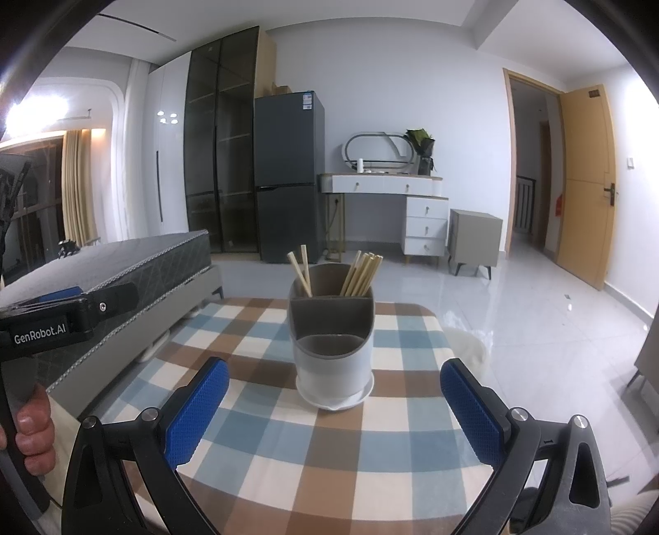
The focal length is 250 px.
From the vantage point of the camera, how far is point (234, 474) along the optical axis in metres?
0.22

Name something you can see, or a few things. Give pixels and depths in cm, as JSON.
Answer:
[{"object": "bed", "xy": [123, 268], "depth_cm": 71.1}, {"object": "checked tablecloth", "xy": [288, 431], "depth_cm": 29.0}]

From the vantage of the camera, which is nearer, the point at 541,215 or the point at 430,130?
the point at 430,130

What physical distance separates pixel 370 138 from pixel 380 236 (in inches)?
37.44

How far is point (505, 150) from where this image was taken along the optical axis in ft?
5.95

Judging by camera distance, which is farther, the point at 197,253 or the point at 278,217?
the point at 278,217

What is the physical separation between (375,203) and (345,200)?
0.29 m

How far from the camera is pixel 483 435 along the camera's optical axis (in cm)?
6.5

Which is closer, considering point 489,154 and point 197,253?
point 197,253

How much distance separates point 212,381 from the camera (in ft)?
0.28

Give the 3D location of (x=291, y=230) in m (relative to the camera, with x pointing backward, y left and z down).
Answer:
(-1.945, 0.350, -0.437)

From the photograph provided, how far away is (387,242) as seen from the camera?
242.3 centimetres

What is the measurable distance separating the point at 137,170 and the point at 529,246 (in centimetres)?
495.6

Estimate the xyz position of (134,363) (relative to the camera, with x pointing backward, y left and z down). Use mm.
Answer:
(-818, 886, 340)

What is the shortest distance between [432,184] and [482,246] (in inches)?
23.46

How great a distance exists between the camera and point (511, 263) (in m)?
2.09

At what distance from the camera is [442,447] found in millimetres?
253

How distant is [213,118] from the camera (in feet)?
5.61
